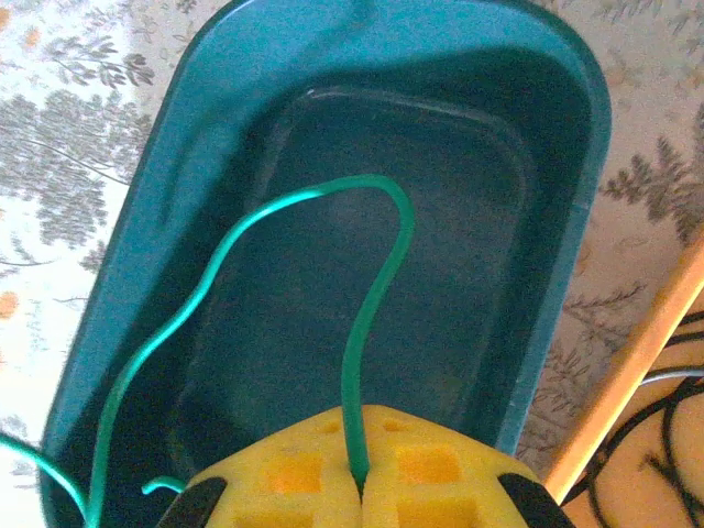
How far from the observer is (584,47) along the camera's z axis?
130mm

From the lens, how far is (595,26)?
0.194 metres

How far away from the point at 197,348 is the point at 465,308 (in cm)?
13.6

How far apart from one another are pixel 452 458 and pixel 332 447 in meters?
0.020

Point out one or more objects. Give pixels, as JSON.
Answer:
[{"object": "thin green cable", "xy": [385, 275]}]

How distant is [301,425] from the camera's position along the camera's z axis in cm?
8.1

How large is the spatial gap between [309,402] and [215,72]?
0.155m

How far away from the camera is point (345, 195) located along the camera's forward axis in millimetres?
213

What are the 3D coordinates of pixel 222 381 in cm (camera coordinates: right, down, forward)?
(-6.7, 6.0, 21.8)

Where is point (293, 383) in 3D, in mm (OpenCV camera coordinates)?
(-30, 58, 207)

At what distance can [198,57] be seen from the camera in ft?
0.577

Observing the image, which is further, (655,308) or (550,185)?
(550,185)

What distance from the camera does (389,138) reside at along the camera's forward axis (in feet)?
0.689

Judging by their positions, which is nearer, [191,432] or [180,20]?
[191,432]

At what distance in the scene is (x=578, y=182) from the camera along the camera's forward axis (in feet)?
0.412

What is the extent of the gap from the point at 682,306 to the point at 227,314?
189mm

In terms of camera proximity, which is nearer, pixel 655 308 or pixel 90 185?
pixel 655 308

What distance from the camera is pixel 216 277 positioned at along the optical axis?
0.726 feet
